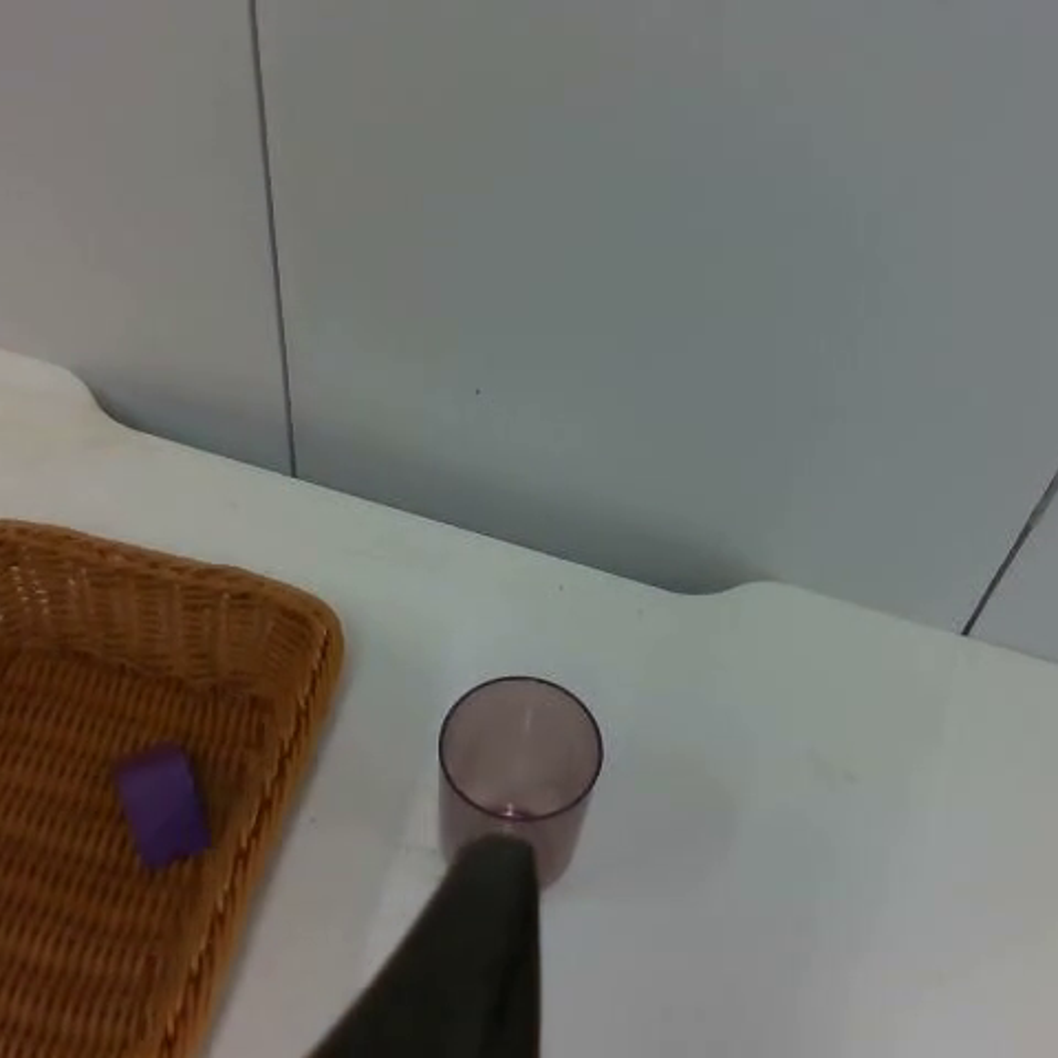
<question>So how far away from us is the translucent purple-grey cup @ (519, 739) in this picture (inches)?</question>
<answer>I'd say 24.2 inches.</answer>
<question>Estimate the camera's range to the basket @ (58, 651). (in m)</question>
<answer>About 0.673 metres.</answer>
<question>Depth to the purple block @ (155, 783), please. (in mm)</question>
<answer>599 millimetres or so.</answer>
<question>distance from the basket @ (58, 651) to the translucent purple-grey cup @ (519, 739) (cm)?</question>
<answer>That's roughly 24.2 centimetres.</answer>
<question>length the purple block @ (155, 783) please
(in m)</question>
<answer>Estimated 0.050 metres.</answer>
